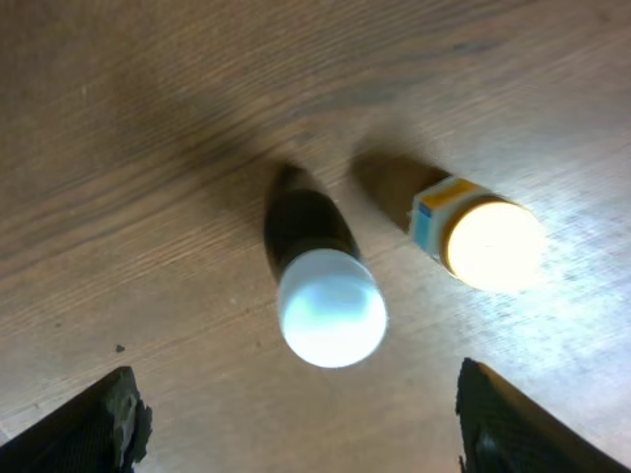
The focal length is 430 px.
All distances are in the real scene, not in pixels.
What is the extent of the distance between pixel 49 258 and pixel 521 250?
0.756 ft

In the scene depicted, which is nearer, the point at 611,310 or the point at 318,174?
the point at 318,174

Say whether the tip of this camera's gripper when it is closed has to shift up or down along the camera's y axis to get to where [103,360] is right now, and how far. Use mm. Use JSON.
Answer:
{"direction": "down", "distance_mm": 38}

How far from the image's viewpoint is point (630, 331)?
0.266 metres

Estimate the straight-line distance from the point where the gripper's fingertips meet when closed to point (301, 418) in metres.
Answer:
0.185

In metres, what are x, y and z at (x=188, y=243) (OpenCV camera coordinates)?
(-0.068, 0.004, 0.222)

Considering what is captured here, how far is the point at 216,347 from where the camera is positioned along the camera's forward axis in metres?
0.242

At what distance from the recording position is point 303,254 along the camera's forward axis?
0.422 feet

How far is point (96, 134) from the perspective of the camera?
201 millimetres

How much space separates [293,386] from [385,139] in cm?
15.2

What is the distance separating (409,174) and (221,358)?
0.482ft

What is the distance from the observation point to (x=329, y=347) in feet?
0.396

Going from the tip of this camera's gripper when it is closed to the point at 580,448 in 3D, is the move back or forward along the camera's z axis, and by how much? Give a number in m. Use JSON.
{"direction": "back", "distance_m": 0.029}

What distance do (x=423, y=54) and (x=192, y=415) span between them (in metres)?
0.238

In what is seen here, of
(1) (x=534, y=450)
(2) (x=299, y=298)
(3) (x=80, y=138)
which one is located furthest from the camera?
(3) (x=80, y=138)

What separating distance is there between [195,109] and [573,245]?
0.215 meters

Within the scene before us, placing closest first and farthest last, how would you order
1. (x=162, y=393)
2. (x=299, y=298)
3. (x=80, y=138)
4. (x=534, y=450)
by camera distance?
1. (x=534, y=450)
2. (x=299, y=298)
3. (x=80, y=138)
4. (x=162, y=393)

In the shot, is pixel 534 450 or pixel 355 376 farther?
pixel 355 376

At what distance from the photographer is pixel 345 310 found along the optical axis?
0.385ft

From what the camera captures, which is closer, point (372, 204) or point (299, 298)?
point (299, 298)

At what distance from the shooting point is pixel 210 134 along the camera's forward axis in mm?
207

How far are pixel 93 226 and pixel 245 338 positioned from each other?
10.3cm

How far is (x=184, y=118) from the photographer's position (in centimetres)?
20.4

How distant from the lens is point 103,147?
0.203m

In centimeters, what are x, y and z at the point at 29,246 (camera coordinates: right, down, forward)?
(-15.2, 0.5, 21.4)

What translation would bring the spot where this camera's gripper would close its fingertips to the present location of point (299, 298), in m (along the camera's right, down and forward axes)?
(0.003, -0.018, 0.021)

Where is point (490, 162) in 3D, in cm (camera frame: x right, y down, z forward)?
(8.9, -3.8, 22.6)
